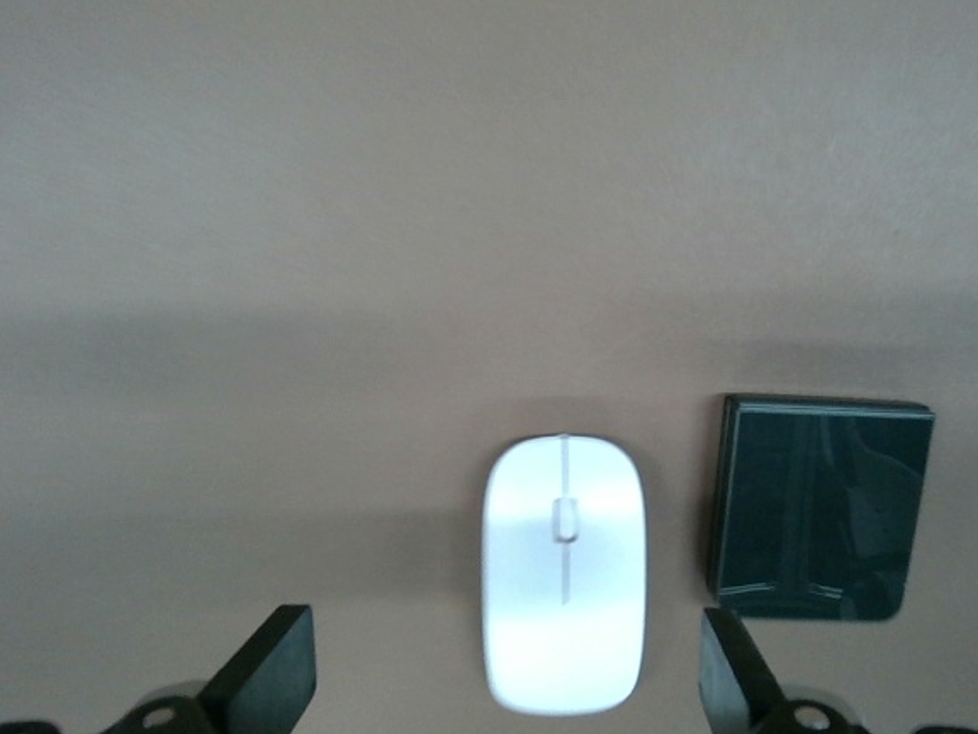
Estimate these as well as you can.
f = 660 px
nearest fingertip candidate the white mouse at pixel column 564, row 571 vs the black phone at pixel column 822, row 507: The white mouse.
